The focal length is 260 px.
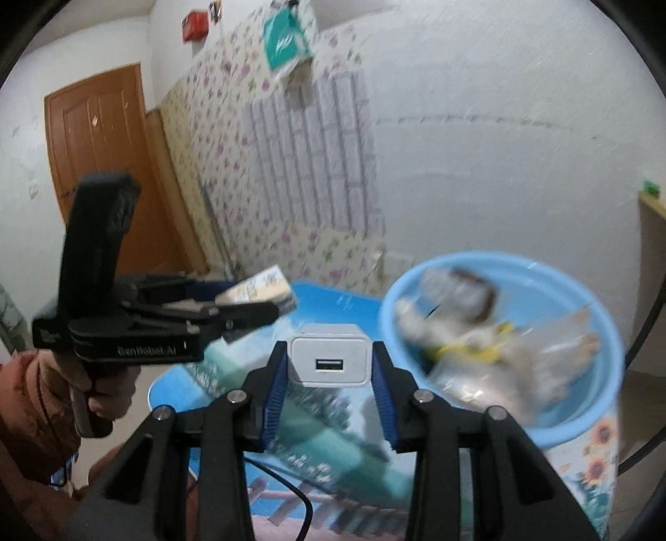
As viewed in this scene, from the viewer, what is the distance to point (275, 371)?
0.310 ft

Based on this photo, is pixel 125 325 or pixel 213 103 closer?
pixel 125 325

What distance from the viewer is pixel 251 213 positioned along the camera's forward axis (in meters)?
1.29

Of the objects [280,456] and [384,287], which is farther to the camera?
[384,287]

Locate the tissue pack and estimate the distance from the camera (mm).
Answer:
(262,286), 180 mm

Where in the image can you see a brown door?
[104, 166]

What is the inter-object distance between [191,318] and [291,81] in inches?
39.33

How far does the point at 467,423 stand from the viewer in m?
0.06

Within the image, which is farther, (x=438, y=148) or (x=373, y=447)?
(x=438, y=148)

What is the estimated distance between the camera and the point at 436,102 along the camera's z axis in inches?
21.56

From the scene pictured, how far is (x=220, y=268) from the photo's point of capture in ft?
6.17

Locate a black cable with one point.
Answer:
[292, 488]

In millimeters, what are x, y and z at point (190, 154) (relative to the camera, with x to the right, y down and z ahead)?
(-937, -841, 1368)

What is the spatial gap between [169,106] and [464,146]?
188.7 cm

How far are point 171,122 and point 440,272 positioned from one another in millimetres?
2012

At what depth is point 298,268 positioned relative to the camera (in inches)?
50.86

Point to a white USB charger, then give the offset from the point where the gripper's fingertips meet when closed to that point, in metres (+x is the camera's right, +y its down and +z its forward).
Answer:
(328, 360), offset (-0.002, -0.001, -0.021)

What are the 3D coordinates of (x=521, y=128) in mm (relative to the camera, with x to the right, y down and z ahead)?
(509, -403, 442)

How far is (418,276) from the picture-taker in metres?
0.27

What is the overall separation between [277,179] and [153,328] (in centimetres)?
107.9

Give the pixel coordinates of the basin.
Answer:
(581, 290)

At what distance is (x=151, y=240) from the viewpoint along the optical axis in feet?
5.44
